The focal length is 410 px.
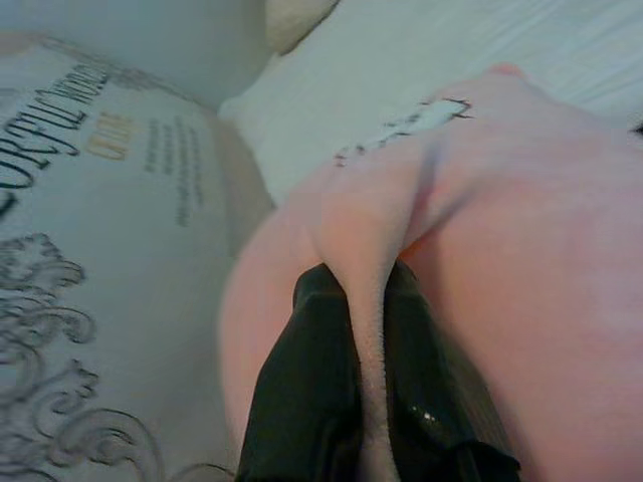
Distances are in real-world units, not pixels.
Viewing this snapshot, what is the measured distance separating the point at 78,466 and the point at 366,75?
1.820ft

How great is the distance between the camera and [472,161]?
0.128 metres

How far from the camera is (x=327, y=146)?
0.567 meters

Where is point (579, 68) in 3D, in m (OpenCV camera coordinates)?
(0.201, -0.136, 0.322)

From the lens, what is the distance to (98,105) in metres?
0.578

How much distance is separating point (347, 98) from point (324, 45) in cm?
25.8

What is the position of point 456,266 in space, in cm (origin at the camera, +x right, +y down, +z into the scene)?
(3.5, 0.6, 10.8)

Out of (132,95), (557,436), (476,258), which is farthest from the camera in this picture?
(132,95)

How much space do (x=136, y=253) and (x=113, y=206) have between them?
0.065 metres

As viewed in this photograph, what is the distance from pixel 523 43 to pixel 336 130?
0.256 m

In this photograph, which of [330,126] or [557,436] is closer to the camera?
[557,436]

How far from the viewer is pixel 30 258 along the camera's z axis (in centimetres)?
28.5

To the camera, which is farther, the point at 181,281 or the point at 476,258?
the point at 181,281

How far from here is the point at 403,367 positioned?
2.46 inches

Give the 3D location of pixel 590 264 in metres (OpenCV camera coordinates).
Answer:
(0.067, 0.006, 0.102)

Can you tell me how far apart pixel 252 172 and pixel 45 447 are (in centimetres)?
50.2

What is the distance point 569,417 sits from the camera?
0.079 metres

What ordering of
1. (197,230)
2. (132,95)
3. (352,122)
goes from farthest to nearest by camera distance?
(132,95), (352,122), (197,230)

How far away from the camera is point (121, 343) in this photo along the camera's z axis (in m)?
0.273

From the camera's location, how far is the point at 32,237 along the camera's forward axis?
11.87 inches

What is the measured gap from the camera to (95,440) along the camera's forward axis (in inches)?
8.70

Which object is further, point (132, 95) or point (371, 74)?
point (132, 95)
